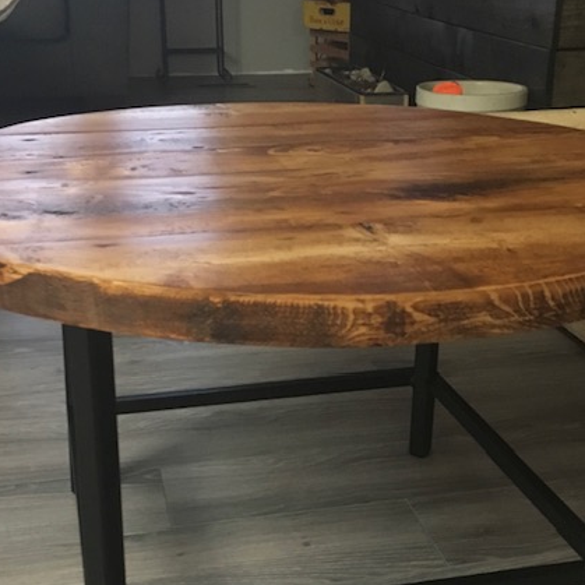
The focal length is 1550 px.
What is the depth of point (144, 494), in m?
2.141
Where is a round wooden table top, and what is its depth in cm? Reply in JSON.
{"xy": [302, 221], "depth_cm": 146.8}
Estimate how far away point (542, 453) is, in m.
2.278
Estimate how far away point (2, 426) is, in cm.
233.7
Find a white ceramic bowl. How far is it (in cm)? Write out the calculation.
Pixel: (474, 97)
Edge pixels: (415, 97), (528, 95)
Size in the image = sqrt((528 - 415)^2 + (97 - 95)^2) = 113 px
Actual size: about 23.0 cm
Distance from the camera = focal length * actual size / size in the image = 1550 * 23.0 / 113 = 315.5 cm
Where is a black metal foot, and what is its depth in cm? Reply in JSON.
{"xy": [102, 528], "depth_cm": 152.8}
